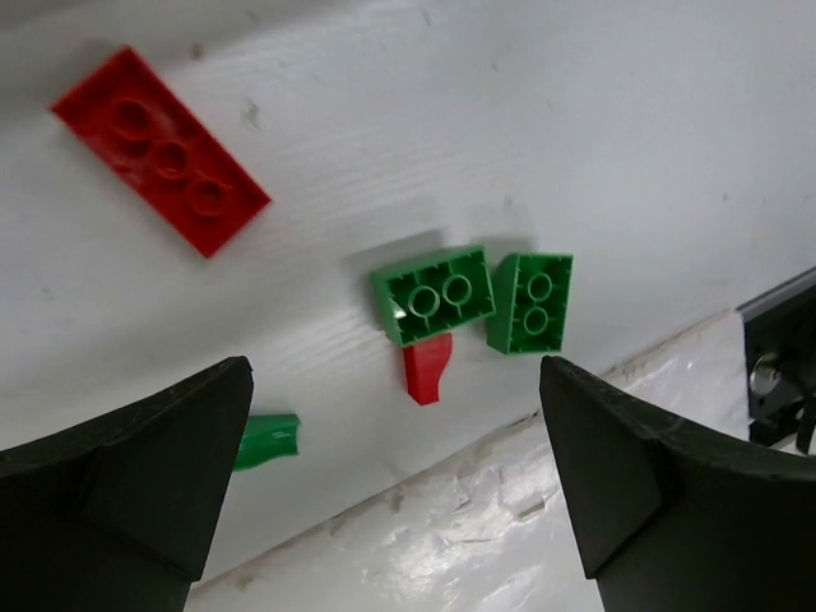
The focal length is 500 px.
If x runs from the photo's left edge rightward, is the small red lego at [120, 111]'s x minus the green brick at [437, 292]'s x negative?
yes
If the green brick at [437, 292] is nudged a bit to the left in the camera view, does the horizontal gap between it and the small red lego at [120, 111] shrink?
yes
